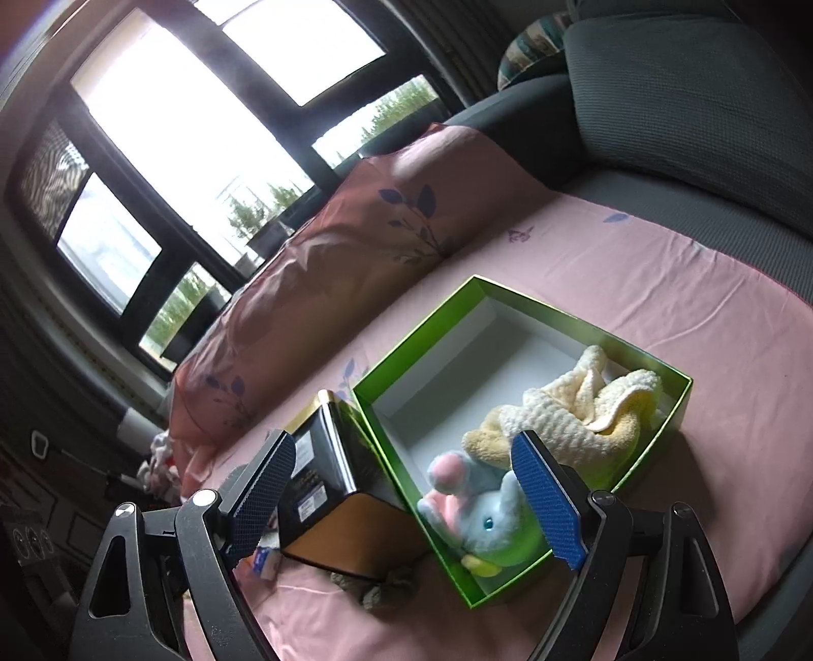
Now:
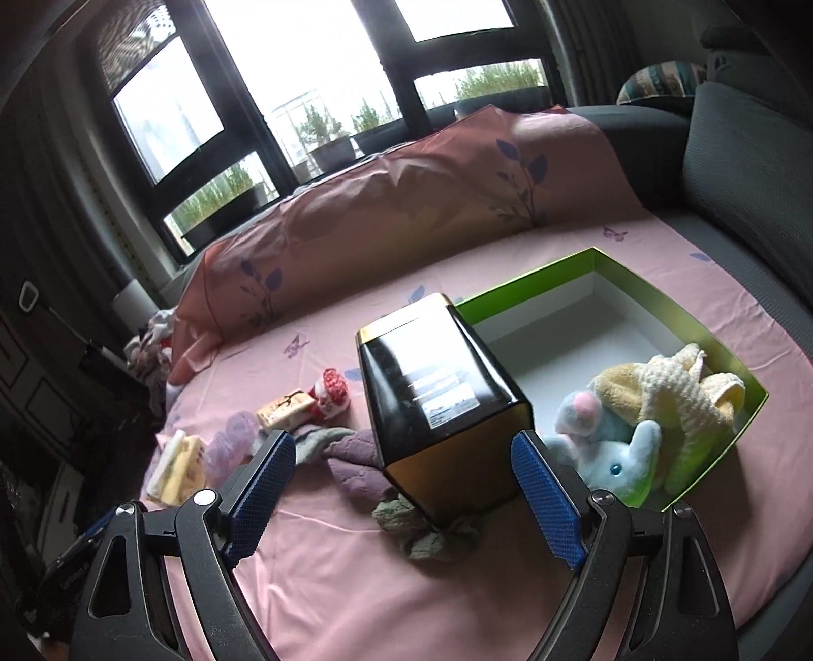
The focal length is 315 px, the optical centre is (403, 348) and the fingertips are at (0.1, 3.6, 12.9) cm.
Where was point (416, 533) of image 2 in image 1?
[362, 589]
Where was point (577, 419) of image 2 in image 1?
[437, 484]
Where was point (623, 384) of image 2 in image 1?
[497, 429]
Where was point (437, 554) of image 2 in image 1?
[378, 605]
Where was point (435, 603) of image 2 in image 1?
[391, 643]
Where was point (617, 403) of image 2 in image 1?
[485, 456]
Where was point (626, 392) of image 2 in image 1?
[498, 439]
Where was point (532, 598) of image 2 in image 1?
[465, 633]
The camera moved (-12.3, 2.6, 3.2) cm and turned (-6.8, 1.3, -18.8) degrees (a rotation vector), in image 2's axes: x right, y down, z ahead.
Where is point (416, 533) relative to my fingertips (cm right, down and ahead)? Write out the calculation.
Match in image 1: (362, 589)
Lens distortion: too large to triangulate
Depth ≈ 22.7 cm
Right of the camera ≈ 1.0 cm
Down from the camera ≈ 15.3 cm
From the fingertips = (right, down, depth) - fingertips = (1.0, 15.3, 22.7) - (0.1, 3.6, 12.9) = (0.9, 11.7, 9.8) cm
Is that point where the fingertips would close? no
